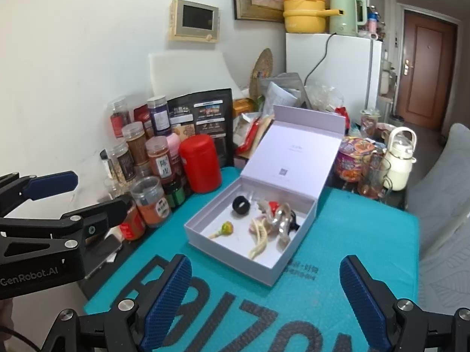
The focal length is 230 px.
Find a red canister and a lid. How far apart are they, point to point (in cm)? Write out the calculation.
Red canister: pixel (198, 153), depth ≈ 59.3 cm
Lid: pixel (294, 157), depth ≈ 60.8 cm
Difference in the image plane ≈ 25.5 cm
Depth difference = 60.8 - 59.3 = 1.5 cm
Distance = √(difference in the image plane² + depth difference²) = √(25.5² + 1.5²) = 25.5 cm
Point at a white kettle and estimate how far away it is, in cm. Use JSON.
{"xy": [401, 148], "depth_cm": 57.3}
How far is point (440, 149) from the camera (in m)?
2.50
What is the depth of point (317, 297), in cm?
39.5
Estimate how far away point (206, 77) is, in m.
0.76
